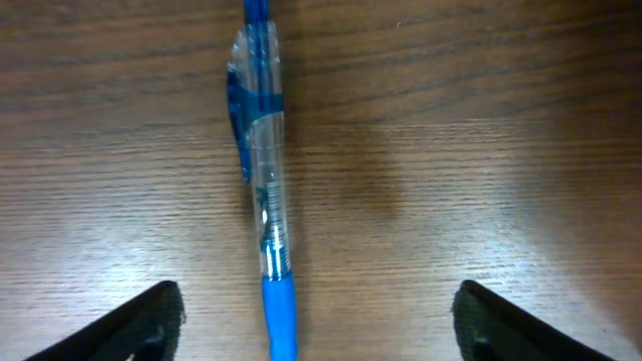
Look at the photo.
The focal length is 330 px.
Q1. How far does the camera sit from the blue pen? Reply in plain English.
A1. The blue pen lies at roughly 91 millimeters from the camera.

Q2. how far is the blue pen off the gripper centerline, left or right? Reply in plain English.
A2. The side offset from the fingertips to the blue pen works out to 18 millimeters to the left.

